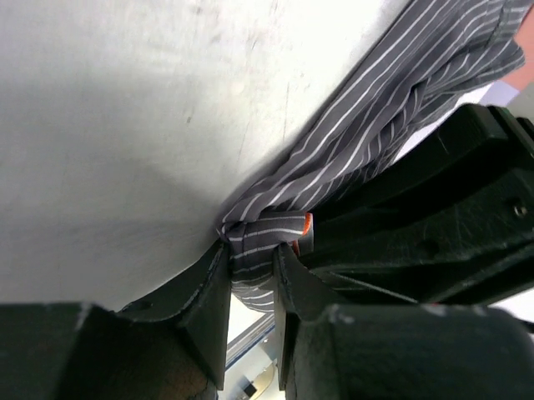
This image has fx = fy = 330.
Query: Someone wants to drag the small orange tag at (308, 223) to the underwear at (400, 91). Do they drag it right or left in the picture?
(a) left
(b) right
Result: (b)
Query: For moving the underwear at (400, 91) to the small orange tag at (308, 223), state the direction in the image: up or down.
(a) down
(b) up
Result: (a)
